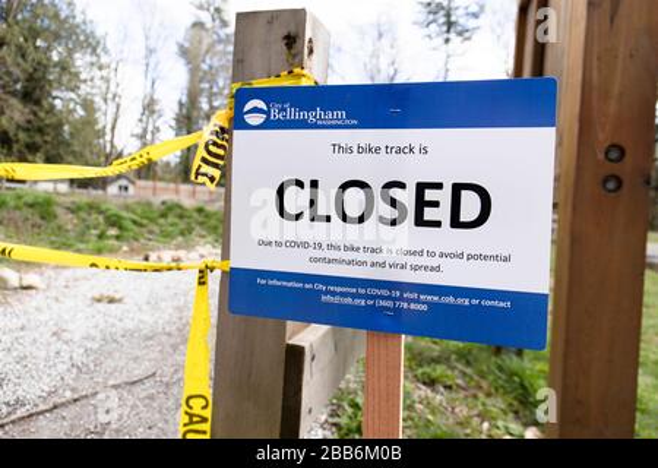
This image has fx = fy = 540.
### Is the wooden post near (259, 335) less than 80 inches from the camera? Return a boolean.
true

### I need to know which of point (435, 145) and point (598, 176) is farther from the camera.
point (598, 176)

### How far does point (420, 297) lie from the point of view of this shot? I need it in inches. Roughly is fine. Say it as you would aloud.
twenty-six inches

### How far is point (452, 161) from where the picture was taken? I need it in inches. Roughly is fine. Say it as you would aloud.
twenty-five inches

